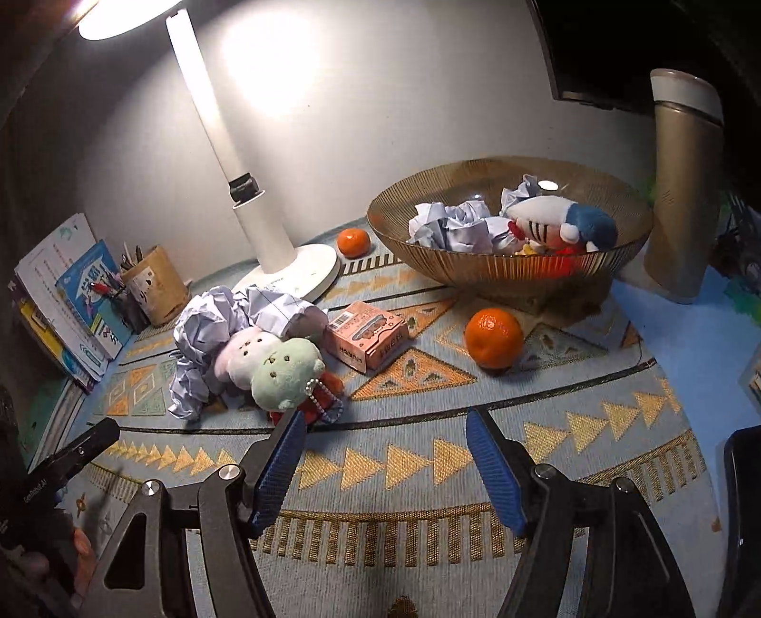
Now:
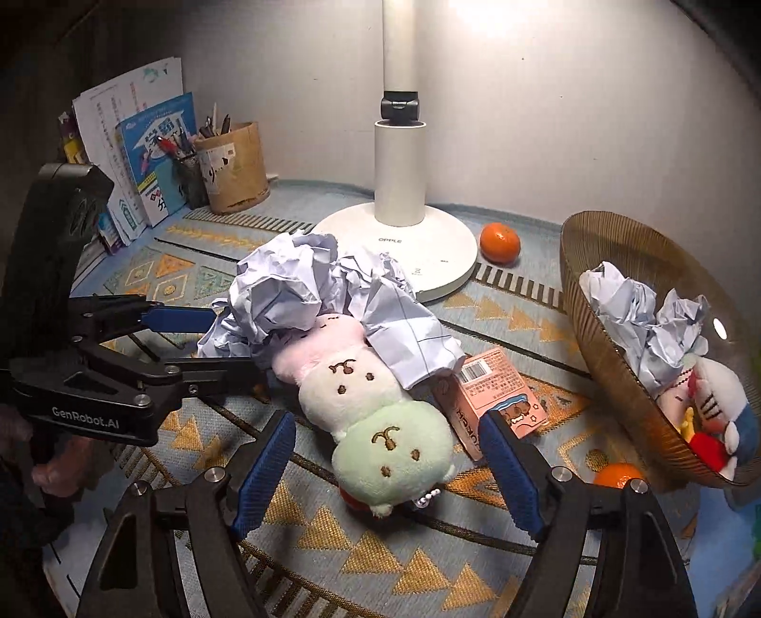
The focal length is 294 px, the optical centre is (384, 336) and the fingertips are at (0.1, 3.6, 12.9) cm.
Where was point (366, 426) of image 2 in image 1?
[261, 363]
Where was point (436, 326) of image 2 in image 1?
[290, 298]
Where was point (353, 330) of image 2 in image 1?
[253, 330]
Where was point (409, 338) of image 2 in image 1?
[274, 310]
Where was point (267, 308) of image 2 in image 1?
[196, 335]
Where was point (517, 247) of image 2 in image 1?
[366, 238]
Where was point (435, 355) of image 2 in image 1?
[292, 311]
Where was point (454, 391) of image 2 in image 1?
[331, 338]
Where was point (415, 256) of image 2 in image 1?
[293, 281]
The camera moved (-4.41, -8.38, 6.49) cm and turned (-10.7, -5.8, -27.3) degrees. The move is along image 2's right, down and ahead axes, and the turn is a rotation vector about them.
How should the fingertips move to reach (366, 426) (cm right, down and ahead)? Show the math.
Match in image 1: (261, 363)
Lens distortion: small
Without the rotation = (261, 363) rotated by (10.7, 5.8, 27.3) degrees = (306, 258)
Parallax in y = 258 - 426 = -168 px
Pixels from centre = 258 - 336 = -78 px
Depth = (focal length · move down - pixels from centre · move ahead) / parallax = (294 · (-8.38) - (-78) · 6.49) / (-168) = (-2463.72 - (-506.22)) / (-168) = -1957.5 / (-168) = 11.7 cm
Right of the camera ≈ -0.7 cm
Down from the camera ≈ 3.7 cm
Offset = (right, down, depth) - fingertips = (-0.7, 3.7, 11.7) - (0.1, 3.6, 12.9) = (-0.8, 0.1, -1.2) cm
Between the fingers? yes
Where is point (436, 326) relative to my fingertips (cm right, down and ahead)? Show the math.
Match in image 1: (290, 298)
Lens distortion: small
Without the rotation = (290, 298) rotated by (10.7, 5.8, 27.3) degrees = (358, 210)
Parallax in y = 210 - 326 = -116 px
Pixels from centre = 210 - 336 = -126 px
Depth = (focal length · move down - pixels from centre · move ahead) / parallax = (294 · (-8.38) - (-126) · 6.49) / (-116) = (-2463.72 - (-817.74)) / (-116) = -1645.98 / (-116) = 14.2 cm
Right of the camera = (x - centre x) · depth / focal length = (436 - 384) · 14.2 / 294 = 2.5 cm
Down from the camera = (y - centre y) · depth / focal length = (326 - 336) · 14.2 / 294 = -0.5 cm
Offset = (right, down, depth) - fingertips = (2.5, -0.5, 14.2) - (0.1, 3.6, 12.9) = (2.4, -4.1, 1.3) cm
Between the fingers? no
